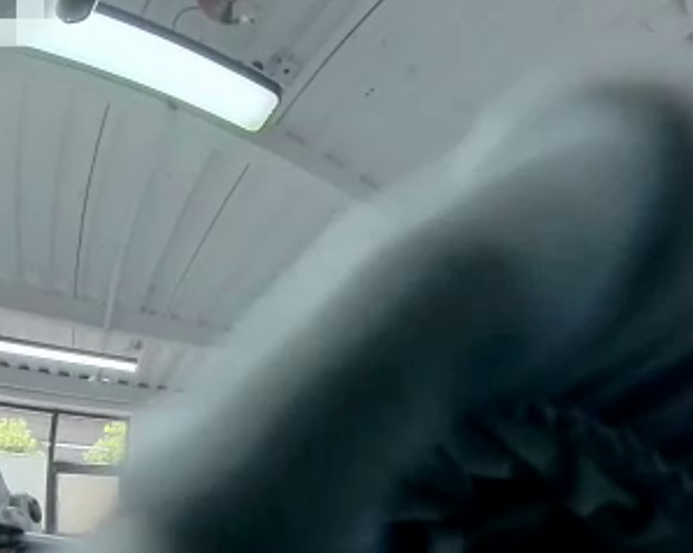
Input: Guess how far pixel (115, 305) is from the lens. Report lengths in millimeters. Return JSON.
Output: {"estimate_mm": 2630}
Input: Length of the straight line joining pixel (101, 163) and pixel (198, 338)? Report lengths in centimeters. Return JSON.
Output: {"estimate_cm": 173.8}
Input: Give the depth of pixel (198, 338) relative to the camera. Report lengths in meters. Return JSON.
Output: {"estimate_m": 3.007}
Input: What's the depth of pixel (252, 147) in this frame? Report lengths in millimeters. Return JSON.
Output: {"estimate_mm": 1585}
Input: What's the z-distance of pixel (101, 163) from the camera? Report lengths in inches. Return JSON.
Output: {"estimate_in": 66.0}
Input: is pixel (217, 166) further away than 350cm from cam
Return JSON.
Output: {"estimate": false}
